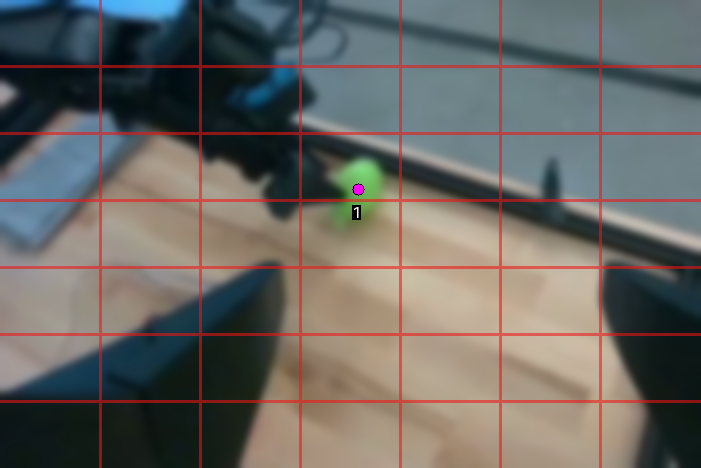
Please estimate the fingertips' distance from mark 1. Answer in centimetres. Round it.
~43 cm
